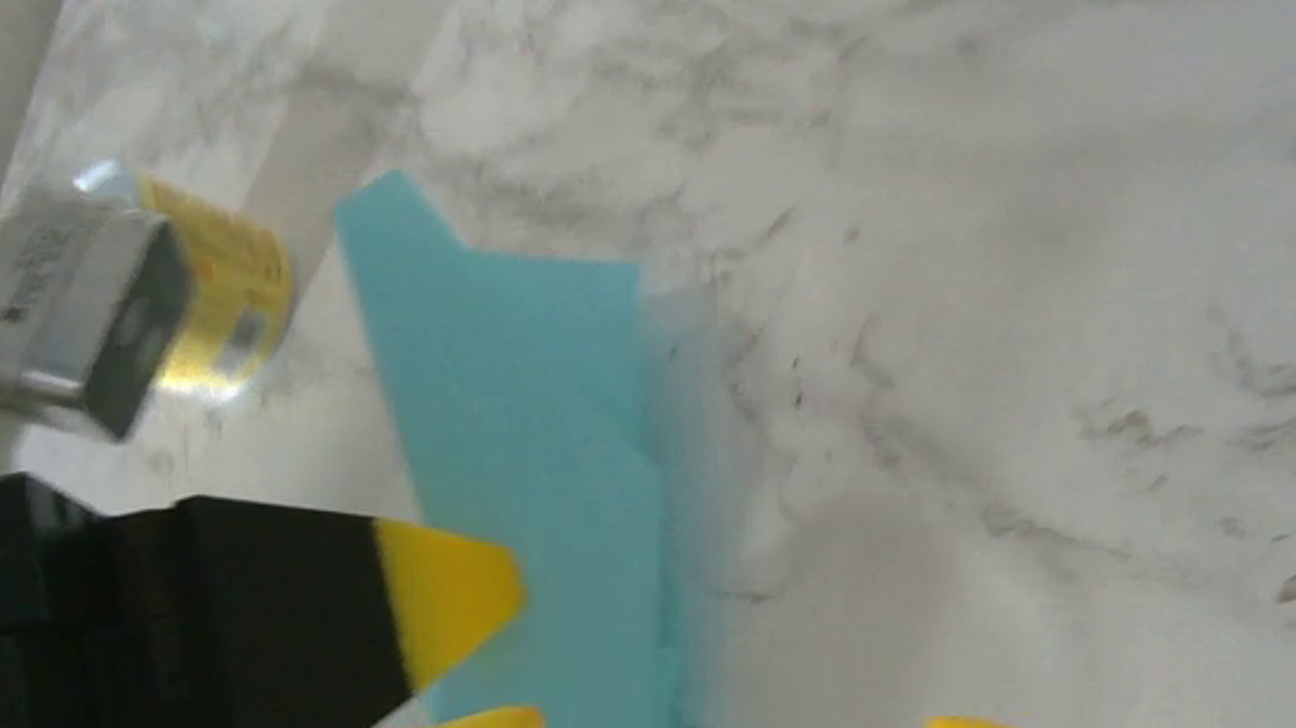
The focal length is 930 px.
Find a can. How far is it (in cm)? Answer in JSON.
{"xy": [241, 307], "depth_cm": 34.5}
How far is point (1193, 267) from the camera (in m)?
0.19
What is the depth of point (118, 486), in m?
0.40
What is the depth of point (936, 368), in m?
0.21
